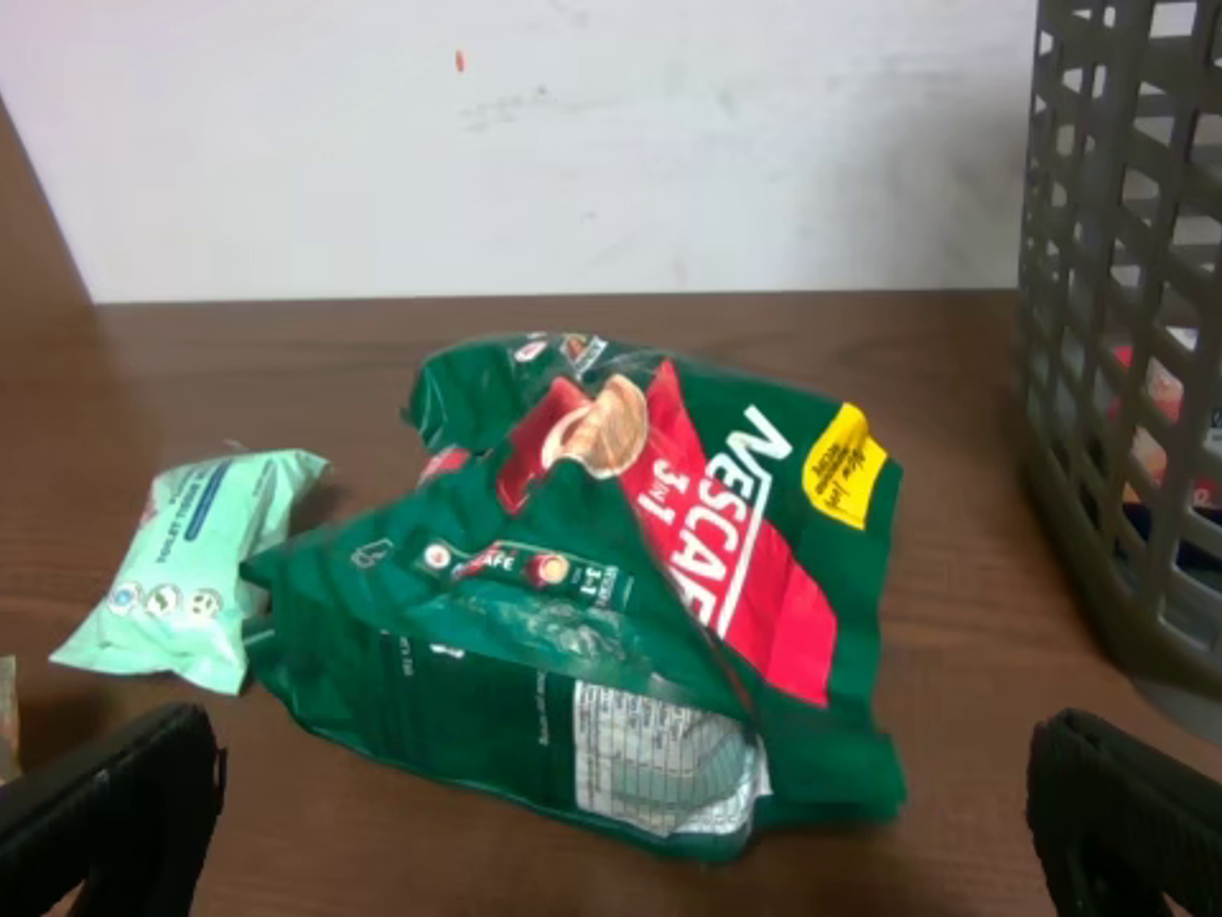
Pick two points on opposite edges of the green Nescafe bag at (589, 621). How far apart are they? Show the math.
Actual size ~ 17.8 cm
Opposite edges: (538, 808), (663, 353)
Size in pixels = sqrt((663 - 538)**2 + (808 - 353)**2) = 472 px
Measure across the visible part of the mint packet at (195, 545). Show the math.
Actual size ~ 9.8 cm
Opposite edges: (145, 673), (230, 457)
Size in pixels = sqrt((230 - 145)**2 + (673 - 457)**2) = 232 px
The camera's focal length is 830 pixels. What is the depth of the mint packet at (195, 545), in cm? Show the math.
Depth = focal length * actual size / size in pixels = 830 * 9.8 / 232 = 35.1 cm
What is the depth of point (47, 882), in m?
0.070
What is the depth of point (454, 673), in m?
0.242
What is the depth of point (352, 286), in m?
0.650
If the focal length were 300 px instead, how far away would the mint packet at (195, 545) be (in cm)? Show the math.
Depth = focal length * actual size / size in pixels = 300 * 9.8 / 232 = 12.7 cm
